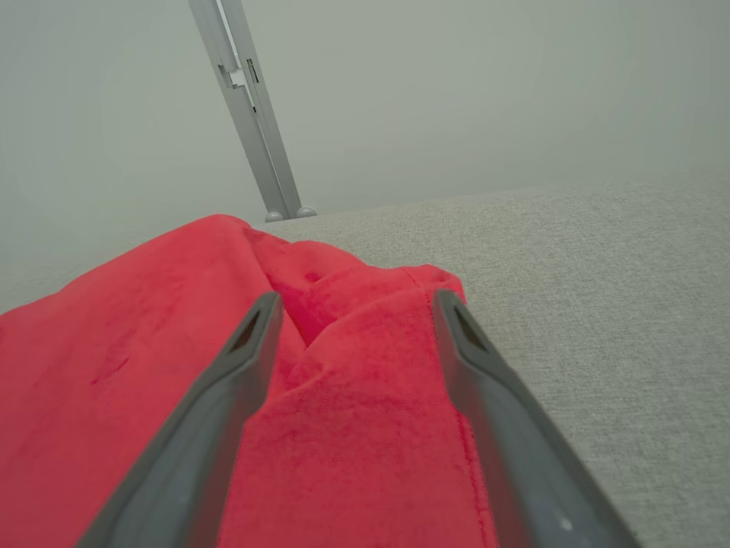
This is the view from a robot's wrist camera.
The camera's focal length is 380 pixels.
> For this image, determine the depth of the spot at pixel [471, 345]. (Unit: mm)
89 mm.
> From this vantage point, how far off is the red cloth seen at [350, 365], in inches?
6.6 in.
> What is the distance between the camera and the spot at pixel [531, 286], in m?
0.250 m.
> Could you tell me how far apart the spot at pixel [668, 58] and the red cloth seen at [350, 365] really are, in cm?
66.8 cm.
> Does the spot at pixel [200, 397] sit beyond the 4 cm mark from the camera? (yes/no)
Yes.
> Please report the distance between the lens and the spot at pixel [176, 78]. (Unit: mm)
594 mm.
